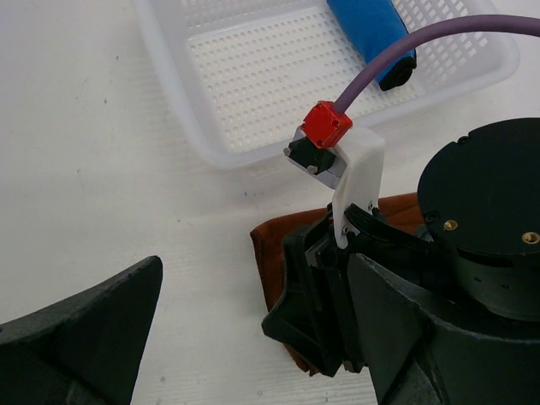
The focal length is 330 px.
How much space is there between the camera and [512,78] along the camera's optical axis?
458 mm

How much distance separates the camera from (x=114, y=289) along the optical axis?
0.102 m

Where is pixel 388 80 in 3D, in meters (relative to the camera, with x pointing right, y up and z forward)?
(0.141, 0.145, 0.394)

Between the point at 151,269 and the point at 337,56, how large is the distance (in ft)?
1.299

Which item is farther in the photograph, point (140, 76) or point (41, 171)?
point (140, 76)

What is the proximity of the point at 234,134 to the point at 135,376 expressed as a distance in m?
0.307

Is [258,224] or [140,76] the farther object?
[140,76]

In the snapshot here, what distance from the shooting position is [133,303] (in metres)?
0.114

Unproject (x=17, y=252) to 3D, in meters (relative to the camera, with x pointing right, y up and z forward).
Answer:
(-0.253, -0.050, 0.333)

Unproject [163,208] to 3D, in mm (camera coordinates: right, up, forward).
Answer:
(-115, -6, 360)

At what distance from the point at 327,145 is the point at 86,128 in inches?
12.49

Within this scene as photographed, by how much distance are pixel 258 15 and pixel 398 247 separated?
1.247ft

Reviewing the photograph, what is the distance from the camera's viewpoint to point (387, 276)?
4.42 inches

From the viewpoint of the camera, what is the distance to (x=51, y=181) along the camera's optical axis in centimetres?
35.7

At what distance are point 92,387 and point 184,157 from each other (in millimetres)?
312

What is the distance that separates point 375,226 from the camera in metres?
0.192

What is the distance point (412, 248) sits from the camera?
0.182m

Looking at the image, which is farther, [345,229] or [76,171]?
[76,171]

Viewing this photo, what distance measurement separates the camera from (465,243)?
0.368 ft

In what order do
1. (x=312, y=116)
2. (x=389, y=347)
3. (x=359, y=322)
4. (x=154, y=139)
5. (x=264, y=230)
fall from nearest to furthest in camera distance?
1. (x=389, y=347)
2. (x=359, y=322)
3. (x=312, y=116)
4. (x=264, y=230)
5. (x=154, y=139)

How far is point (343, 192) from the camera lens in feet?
0.611

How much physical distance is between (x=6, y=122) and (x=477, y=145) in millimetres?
453

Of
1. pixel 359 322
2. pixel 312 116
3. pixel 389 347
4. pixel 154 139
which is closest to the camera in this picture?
pixel 389 347
